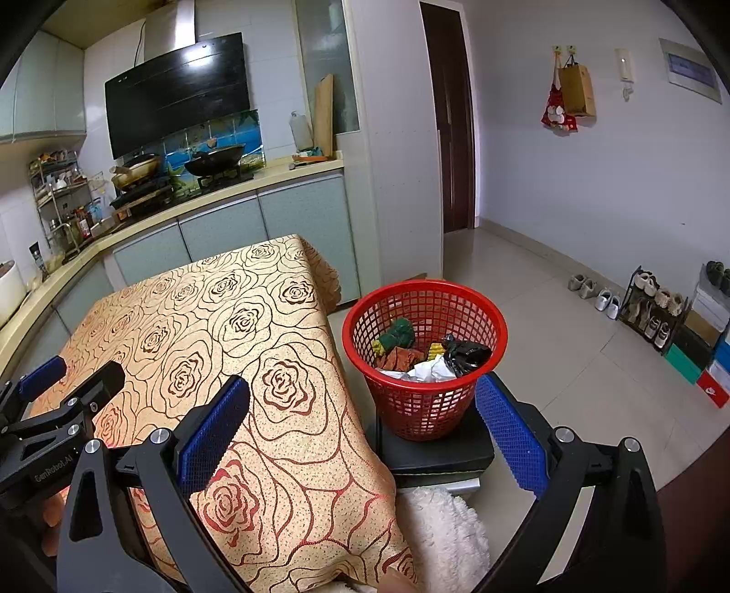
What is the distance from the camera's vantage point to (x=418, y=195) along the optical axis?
3.399 feet

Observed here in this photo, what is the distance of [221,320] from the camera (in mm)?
388

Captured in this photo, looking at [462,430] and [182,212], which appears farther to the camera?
[182,212]

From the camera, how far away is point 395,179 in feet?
3.170

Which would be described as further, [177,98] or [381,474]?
[177,98]

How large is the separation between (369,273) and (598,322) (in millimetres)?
1289

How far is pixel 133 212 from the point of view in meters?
0.976

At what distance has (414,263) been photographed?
119.8cm

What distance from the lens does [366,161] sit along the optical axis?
2.988 feet

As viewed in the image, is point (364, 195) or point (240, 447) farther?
point (364, 195)

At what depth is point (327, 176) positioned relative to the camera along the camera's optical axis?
1.122 metres

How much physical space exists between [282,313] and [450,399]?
9.81 inches

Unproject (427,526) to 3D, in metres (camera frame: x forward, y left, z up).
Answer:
(0.238, -0.074, -0.260)

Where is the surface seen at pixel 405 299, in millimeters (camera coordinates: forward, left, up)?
(428, -66, 1)

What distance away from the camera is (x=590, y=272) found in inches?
55.71

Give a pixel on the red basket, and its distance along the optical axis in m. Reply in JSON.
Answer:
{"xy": [388, 314], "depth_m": 0.428}

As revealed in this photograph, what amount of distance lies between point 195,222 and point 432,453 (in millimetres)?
1146

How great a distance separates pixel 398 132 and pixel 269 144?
2.989 ft
